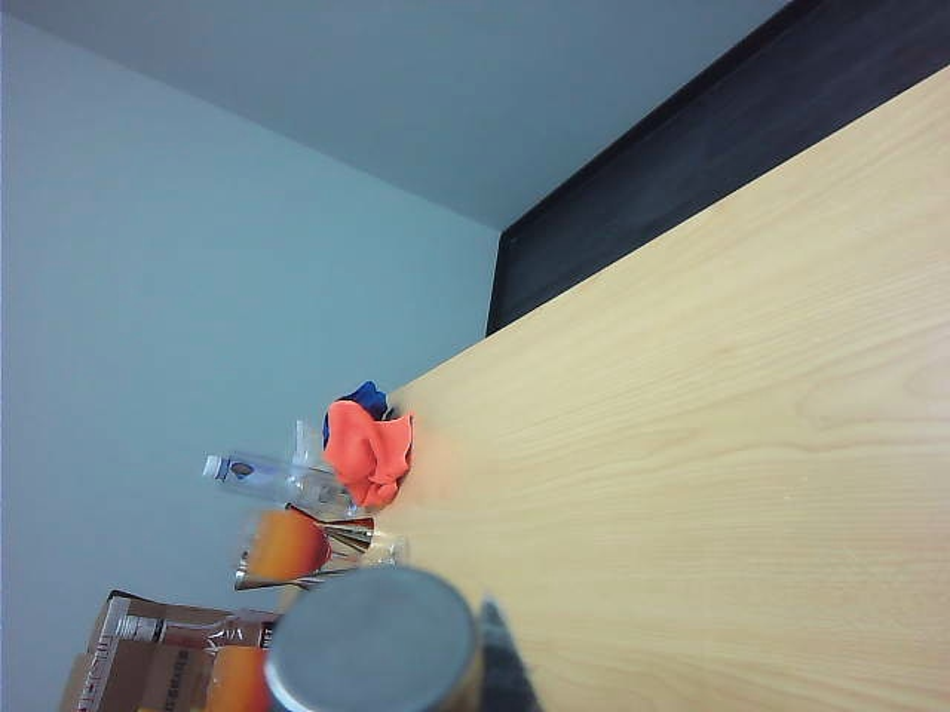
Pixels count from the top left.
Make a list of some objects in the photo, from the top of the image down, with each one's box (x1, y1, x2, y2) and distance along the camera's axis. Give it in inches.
- blue cloth: [322, 381, 389, 448]; 40.6 in
- orange cloth: [324, 400, 413, 507]; 37.8 in
- clear plastic bottle: [203, 454, 364, 521]; 41.3 in
- cardboard box: [59, 590, 230, 712]; 37.0 in
- clear plastic bottle: [116, 610, 278, 653]; 38.2 in

